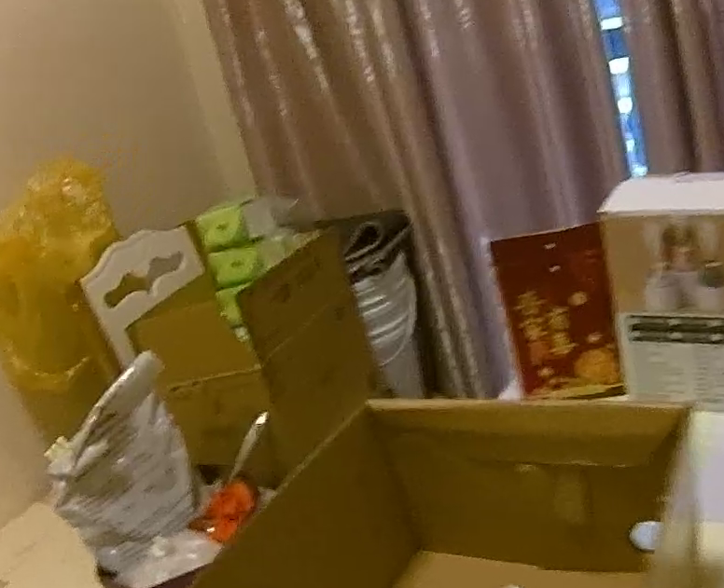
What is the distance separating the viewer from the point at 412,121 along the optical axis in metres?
1.556

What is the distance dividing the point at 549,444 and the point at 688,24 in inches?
45.26

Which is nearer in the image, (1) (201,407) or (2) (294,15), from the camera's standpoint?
(1) (201,407)

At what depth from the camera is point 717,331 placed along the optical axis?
0.493m

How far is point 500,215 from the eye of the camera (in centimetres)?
159.1

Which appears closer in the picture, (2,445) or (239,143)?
(2,445)

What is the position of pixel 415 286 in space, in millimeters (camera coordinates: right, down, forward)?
(127, -18, 1672)

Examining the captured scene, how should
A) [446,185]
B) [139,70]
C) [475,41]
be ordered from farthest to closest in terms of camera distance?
[139,70], [446,185], [475,41]

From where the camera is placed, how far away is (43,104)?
154.4 cm

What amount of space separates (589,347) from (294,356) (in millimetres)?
713

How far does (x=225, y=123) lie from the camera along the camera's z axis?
75.98 inches

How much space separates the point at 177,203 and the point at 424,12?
2.742ft

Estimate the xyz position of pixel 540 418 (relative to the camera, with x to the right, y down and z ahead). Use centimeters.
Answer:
(9.8, 6.8, 37.2)

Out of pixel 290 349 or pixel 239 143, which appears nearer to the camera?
pixel 290 349

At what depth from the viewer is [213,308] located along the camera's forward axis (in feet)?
3.635

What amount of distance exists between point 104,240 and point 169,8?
85.3cm

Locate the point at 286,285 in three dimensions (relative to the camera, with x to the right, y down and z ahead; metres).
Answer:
(-0.131, -0.017, 1.217)

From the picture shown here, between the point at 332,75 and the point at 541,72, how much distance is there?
54.5 centimetres

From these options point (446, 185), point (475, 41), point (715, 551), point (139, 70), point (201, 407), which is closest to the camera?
point (715, 551)

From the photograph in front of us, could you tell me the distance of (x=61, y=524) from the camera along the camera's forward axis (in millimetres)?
1326

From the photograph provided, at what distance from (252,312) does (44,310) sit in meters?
0.518

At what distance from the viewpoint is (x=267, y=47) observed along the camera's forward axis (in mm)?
1799

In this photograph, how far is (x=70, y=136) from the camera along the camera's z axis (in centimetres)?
161.0
